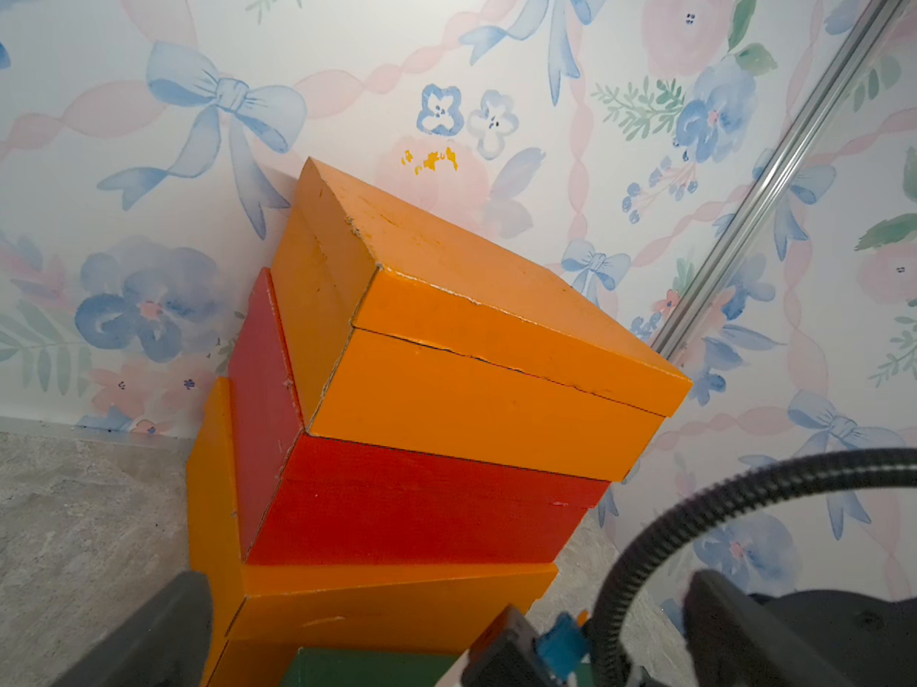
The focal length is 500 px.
<question>In order to align with the bottom orange box at <425, 608>, should the arm translate left or right? Tell me briefly.</question>
<answer>Left, no doubt.</answer>
<question>So is the red box at <336, 500> left of the fingers, or right of them? Tell me briefly.</question>
<answer>Left!</answer>
<question>State the distance between the gripper fingertips and the top orange box at <449, 352>. Tell me briefly.</question>
<answer>roughly 0.234 meters</answer>
<question>How much reach is still needed along the approach axis to get level with the red box at <336, 500>? Tell me briefly.</question>
<answer>0.200 meters ahead.</answer>
<question>How far should the fingers shift up or down, in the wrist frame, to be in line with the bottom orange box at <425, 608>? Tell me briefly.</question>
<answer>Roughly 0.338 meters down.</answer>
<question>How far must the jaws travel forward to reach the level of the bottom orange box at <425, 608>? Tell me briefly.</question>
<answer>About 0.222 meters, forward only.</answer>
